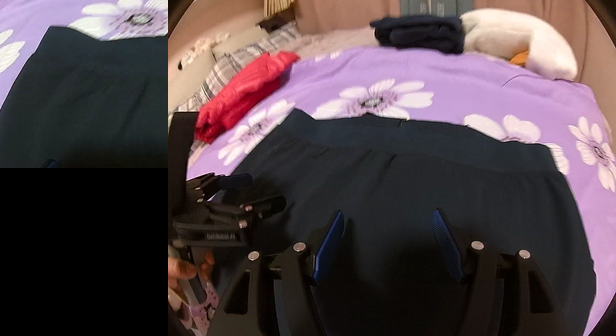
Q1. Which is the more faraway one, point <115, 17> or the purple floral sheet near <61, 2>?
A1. the purple floral sheet near <61, 2>

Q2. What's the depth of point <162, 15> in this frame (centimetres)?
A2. 28.9 centimetres

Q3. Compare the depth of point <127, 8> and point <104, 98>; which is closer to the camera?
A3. point <104, 98>

